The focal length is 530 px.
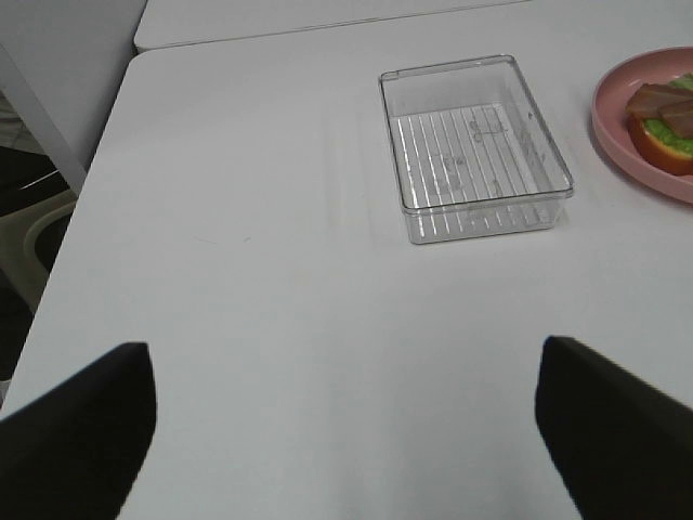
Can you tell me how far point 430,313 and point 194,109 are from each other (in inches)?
14.52

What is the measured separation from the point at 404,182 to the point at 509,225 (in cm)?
10.7

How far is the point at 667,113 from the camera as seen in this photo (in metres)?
0.47

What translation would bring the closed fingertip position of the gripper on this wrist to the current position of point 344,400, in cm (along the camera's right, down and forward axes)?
(0.0, 8.1, 24.8)

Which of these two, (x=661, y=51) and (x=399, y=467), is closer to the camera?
(x=399, y=467)

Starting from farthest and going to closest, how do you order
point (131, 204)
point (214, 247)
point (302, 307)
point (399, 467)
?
point (131, 204) → point (214, 247) → point (302, 307) → point (399, 467)

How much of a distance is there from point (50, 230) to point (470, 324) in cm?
79.4

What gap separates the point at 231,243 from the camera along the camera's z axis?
0.47 meters

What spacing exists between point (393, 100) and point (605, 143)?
205 mm

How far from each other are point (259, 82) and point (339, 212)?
0.23 m

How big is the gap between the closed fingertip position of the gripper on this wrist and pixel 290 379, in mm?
275

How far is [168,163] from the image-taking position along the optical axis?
1.812 feet

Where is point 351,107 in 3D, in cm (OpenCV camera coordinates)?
(0.7, -13.9, 58.0)

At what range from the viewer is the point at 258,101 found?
605mm

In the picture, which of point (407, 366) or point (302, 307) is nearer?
point (407, 366)

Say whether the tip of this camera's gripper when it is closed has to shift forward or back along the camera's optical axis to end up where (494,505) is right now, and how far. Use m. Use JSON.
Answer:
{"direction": "forward", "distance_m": 0.196}

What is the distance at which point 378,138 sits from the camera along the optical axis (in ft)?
1.78

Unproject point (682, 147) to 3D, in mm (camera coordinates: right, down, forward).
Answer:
(283, -74, 452)

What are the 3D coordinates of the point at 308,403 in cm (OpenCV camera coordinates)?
(-2.5, 11.6, 37.0)

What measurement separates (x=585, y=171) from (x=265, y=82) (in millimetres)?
361

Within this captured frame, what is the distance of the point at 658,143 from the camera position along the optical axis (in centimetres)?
46.2

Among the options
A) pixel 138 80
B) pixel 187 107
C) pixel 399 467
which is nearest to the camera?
pixel 399 467

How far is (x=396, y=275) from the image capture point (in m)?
0.43

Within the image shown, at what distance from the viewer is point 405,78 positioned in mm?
536

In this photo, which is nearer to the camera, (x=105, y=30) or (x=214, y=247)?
(x=214, y=247)

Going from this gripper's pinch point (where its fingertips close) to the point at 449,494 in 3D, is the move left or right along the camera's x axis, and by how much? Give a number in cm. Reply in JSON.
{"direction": "right", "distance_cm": 6.3}

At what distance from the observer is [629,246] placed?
427mm
